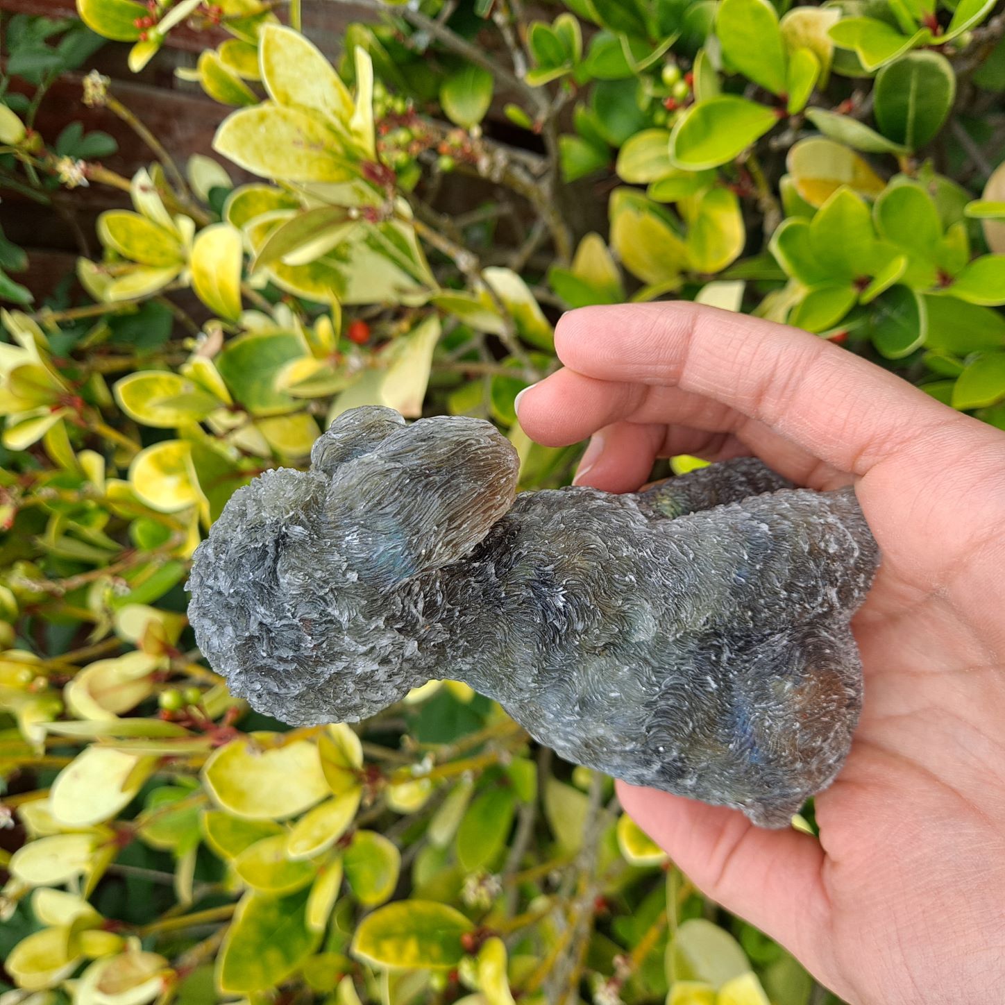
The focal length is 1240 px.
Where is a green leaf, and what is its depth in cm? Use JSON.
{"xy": [284, 145], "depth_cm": 30.8}
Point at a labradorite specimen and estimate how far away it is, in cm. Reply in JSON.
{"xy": [551, 608], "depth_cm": 25.8}
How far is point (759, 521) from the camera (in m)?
0.27
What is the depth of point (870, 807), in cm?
29.4
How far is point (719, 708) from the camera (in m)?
0.27
